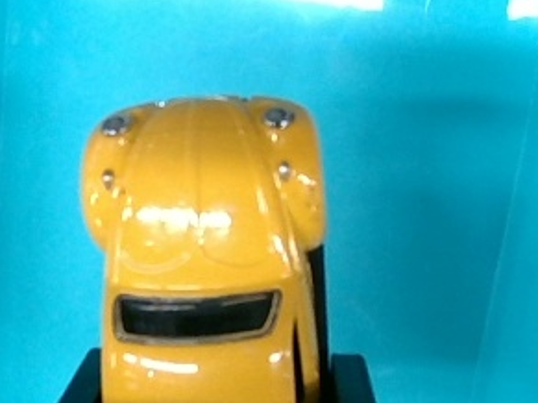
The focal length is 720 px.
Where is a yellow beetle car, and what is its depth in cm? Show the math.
Position in the image: (204, 207)
Edge pixels: (102, 349), (316, 329)
Size in the image = √((316 − 102)² + (349 − 329)²) = 215 px
True size ≈ 3.8 cm
Distance = focal length × true size ÷ size in the image = 720 × 3.8 ÷ 215 = 12.7 cm
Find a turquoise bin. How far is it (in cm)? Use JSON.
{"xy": [479, 17], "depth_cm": 28.3}
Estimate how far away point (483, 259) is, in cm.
30.0
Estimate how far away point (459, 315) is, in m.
0.30
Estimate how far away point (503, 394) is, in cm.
27.6
